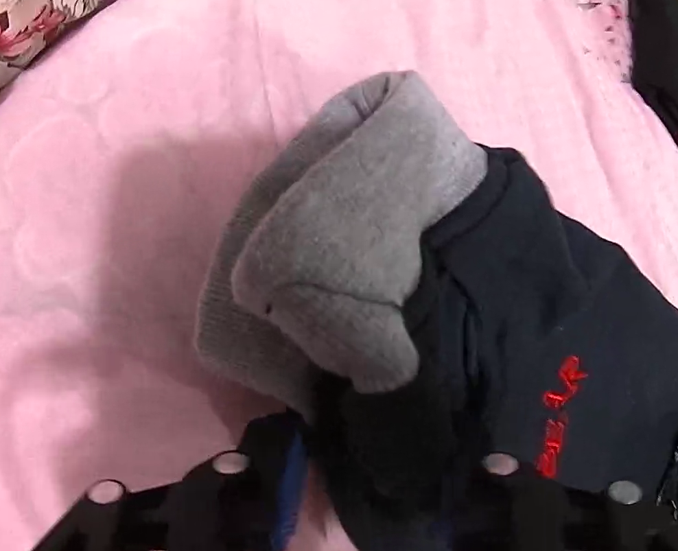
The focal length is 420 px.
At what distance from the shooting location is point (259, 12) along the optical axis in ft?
0.47

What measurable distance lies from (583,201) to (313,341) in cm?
17.5

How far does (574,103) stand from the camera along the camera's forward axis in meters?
0.20

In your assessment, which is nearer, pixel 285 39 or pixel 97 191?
pixel 97 191

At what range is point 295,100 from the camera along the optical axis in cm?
14.6

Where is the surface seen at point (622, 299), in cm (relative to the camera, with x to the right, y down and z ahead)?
(11.4, 1.0, 14.3)

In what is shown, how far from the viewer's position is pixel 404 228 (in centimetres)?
9.4

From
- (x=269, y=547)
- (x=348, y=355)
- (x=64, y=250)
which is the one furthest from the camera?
(x=64, y=250)

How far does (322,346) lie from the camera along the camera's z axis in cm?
8.8

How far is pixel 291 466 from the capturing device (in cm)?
8.4

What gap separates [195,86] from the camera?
134mm

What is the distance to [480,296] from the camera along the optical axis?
0.12 metres

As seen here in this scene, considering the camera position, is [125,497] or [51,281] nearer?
[125,497]

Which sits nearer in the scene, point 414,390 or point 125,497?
point 125,497

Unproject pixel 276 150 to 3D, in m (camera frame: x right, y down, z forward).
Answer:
(-0.022, -0.043, 0.141)

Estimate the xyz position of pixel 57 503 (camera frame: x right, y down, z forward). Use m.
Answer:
(-0.084, 0.066, 0.090)

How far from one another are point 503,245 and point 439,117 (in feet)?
0.13

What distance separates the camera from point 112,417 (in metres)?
0.10

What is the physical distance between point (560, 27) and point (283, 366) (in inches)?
10.25

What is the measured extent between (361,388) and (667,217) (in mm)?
258

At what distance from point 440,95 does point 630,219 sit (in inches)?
5.43

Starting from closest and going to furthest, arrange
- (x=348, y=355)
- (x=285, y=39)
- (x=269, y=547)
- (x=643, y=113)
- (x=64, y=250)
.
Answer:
(x=269, y=547) → (x=348, y=355) → (x=64, y=250) → (x=285, y=39) → (x=643, y=113)

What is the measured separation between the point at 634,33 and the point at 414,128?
29.1 cm
